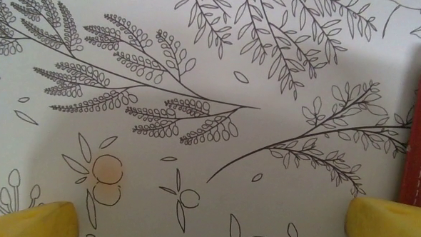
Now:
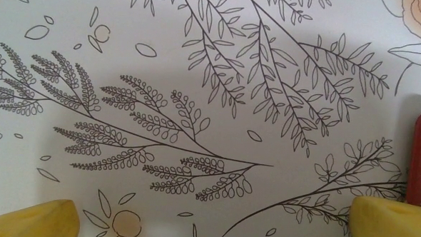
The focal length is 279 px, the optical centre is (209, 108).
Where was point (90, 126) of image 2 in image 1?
[72, 67]
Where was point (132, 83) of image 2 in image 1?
[116, 23]
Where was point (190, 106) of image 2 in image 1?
[175, 46]
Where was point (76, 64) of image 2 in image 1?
[59, 2]
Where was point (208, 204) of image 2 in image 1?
[192, 148]
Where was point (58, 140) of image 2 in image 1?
[37, 81]
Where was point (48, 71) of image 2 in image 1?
[28, 9]
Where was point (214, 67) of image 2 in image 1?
[201, 7]
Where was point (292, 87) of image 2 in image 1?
[280, 28]
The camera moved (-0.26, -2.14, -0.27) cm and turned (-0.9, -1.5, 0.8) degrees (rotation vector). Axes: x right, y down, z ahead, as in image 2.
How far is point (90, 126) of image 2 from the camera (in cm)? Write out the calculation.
Same point in image 1: (72, 67)
Lens distortion: small
With the camera's turn undone = (72, 67) rotated by (0.9, 1.5, -0.8) degrees = (80, 65)
Parallax in y = 65 - 126 = -61 px
Pixels from centre = 65 - 108 = -43 px
Depth = (focal length * move down - pixels from centre * move ahead) / parallax = (279 * (-2.14) - (-43) * (-0.27)) / (-61) = (-597.06 - 11.61) / (-61) = -608.67 / (-61) = 10.0 cm
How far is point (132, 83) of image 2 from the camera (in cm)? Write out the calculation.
Same point in image 1: (116, 23)
Lens distortion: small
With the camera's turn undone = (116, 23) rotated by (0.9, 1.5, -0.8) degrees = (122, 20)
Parallax in y = 20 - 83 = -63 px
Pixels from centre = 20 - 108 = -88 px
Depth = (focal length * move down - pixels from centre * move ahead) / parallax = (279 * (-2.14) - (-88) * (-0.27)) / (-63) = (-597.06 - 23.76) / (-63) = -620.82 / (-63) = 9.9 cm
